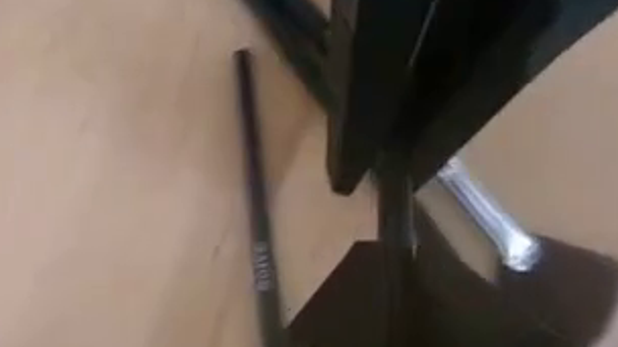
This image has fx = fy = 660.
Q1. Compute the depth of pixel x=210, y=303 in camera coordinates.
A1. It's roughly 159mm from the lens.

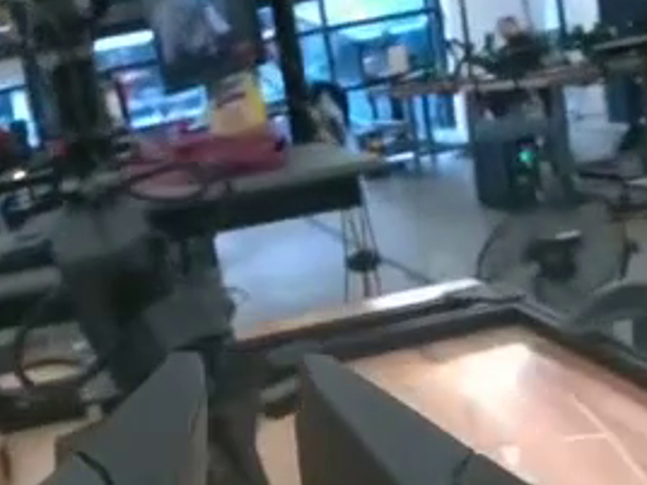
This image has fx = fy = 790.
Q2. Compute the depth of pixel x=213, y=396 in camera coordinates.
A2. It's roughly 474mm from the lens.

